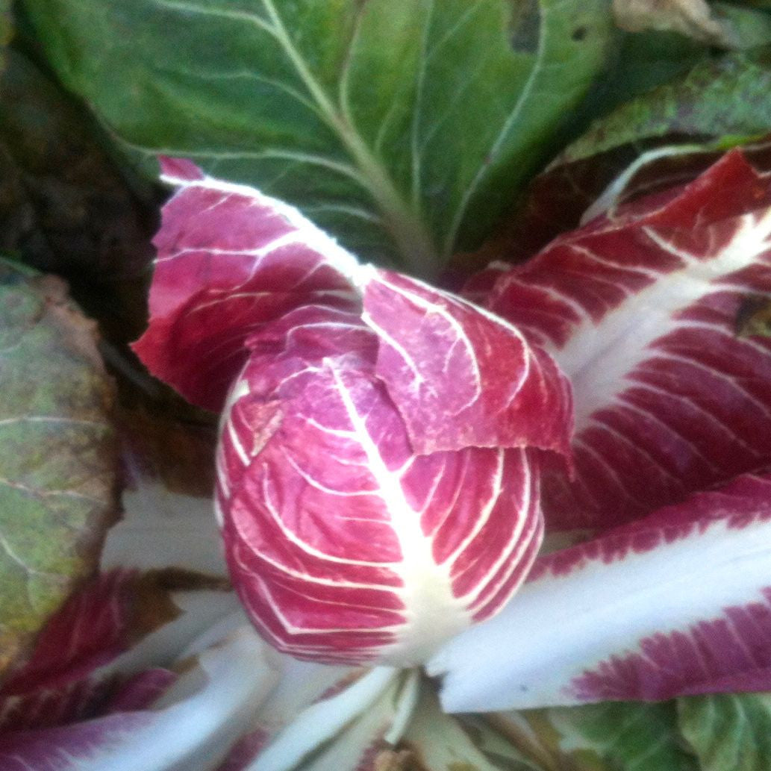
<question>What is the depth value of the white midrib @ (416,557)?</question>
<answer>Roughly 418 millimeters.</answer>
